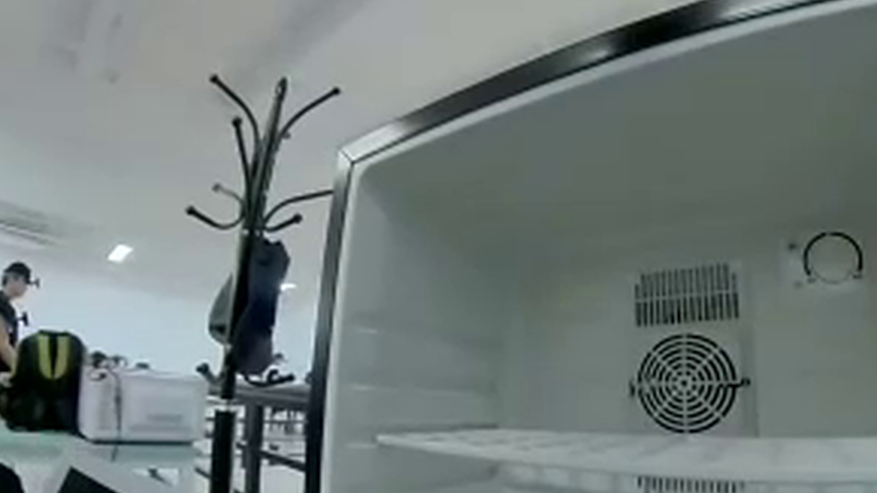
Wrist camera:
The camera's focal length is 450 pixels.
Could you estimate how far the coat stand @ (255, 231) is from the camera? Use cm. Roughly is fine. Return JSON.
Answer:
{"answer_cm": 97}
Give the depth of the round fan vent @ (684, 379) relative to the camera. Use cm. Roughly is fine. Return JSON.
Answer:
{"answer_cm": 35}
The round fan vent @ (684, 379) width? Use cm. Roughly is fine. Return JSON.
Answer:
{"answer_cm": 8}
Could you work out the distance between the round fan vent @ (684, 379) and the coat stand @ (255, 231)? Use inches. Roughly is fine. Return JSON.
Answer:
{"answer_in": 37}
